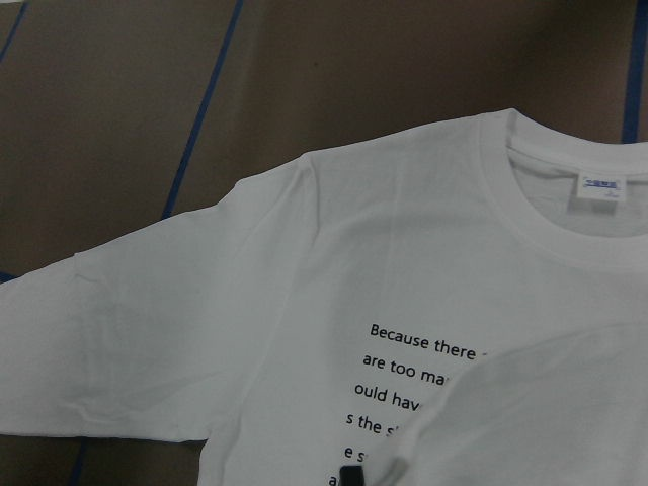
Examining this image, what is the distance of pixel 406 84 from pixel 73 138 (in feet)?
1.303

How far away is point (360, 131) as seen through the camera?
42.8cm

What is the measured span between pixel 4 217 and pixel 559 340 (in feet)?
1.958

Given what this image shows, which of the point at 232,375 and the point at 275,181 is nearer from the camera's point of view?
the point at 232,375

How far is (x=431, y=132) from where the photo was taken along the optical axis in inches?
15.76

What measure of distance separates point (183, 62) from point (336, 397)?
1.341 ft

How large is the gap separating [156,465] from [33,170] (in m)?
0.384

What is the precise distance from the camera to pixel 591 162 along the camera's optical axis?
34.6cm

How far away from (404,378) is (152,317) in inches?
9.52

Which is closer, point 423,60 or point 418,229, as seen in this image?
point 418,229

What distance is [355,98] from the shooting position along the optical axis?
1.445ft

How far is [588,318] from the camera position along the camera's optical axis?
0.316m

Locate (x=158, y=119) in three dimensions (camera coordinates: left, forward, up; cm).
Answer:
(18.6, 52.1, 13.5)

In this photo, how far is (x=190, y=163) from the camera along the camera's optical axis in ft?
1.592

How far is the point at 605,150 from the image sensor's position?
346mm

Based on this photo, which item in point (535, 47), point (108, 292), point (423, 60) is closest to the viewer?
point (535, 47)

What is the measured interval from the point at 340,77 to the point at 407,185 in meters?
0.139

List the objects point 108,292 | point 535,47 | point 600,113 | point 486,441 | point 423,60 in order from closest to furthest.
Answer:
point 486,441, point 600,113, point 535,47, point 423,60, point 108,292

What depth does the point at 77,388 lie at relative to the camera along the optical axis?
1.453 feet

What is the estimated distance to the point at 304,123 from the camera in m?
0.452

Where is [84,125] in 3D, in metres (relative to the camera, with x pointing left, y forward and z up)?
(0.288, 0.560, 0.140)

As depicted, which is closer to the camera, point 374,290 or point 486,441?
point 486,441

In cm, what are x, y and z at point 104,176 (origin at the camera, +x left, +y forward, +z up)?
(24.5, 51.9, 7.2)
